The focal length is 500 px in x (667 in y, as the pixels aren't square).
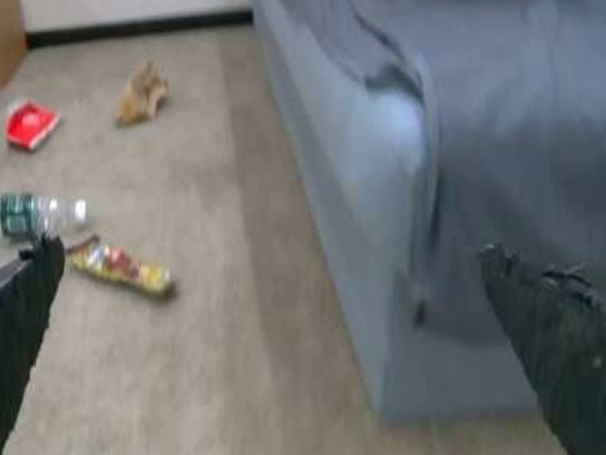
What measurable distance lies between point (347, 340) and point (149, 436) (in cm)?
27.9

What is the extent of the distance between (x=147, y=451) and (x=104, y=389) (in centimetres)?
10.5

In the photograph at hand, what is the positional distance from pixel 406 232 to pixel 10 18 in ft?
5.221

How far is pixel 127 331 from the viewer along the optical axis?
692 mm

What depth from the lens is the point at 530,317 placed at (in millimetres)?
114

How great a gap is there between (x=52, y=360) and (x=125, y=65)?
3.480ft

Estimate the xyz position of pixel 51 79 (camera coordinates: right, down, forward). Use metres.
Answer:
(-0.770, -0.341, 1.461)

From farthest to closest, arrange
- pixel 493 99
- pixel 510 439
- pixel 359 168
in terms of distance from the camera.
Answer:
pixel 510 439, pixel 359 168, pixel 493 99

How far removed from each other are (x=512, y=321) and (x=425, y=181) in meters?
0.305

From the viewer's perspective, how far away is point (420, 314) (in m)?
0.463

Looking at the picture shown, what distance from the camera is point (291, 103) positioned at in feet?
3.046

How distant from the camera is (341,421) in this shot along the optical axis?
1.957 ft

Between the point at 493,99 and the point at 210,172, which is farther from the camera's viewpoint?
the point at 210,172

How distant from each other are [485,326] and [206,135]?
827mm

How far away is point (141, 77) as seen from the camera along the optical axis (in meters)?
1.250

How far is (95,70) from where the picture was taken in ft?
4.969

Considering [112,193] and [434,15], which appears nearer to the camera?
[434,15]

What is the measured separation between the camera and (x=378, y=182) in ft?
1.532

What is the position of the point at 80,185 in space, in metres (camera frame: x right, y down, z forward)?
(-0.463, -0.066, 0.996)

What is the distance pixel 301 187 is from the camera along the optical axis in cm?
99.3

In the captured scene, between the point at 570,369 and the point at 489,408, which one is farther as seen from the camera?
the point at 489,408

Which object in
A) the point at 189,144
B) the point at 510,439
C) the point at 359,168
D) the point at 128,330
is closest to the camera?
the point at 359,168

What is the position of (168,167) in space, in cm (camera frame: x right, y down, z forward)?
(-29.0, -9.6, 104.9)
